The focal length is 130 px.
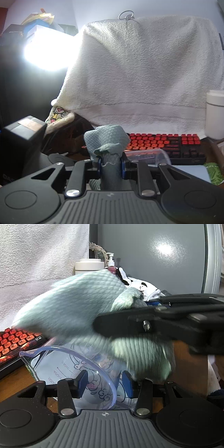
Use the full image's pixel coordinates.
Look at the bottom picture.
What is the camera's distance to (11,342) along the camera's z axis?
184 mm

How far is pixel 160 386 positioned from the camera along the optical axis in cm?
8.6

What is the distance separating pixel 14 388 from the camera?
0.13 metres

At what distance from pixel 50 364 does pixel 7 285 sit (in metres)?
0.24

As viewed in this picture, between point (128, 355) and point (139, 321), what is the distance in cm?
2.8

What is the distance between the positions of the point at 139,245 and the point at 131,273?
13.1cm

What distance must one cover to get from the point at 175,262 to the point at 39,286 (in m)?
0.46

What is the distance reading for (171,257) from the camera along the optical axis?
370 millimetres

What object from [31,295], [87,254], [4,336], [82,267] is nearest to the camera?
[4,336]

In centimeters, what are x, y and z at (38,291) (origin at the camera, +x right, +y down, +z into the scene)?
(-19.8, -12.5, 29.4)

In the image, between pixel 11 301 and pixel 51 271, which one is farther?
pixel 51 271

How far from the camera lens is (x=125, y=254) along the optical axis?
457mm

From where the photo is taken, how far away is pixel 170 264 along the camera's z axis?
382 mm

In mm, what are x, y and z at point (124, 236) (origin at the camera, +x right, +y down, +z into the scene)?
(58, -420, 418)

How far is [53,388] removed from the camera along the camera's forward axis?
85mm

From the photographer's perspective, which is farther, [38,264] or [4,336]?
[38,264]

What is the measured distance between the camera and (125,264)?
1.567 feet

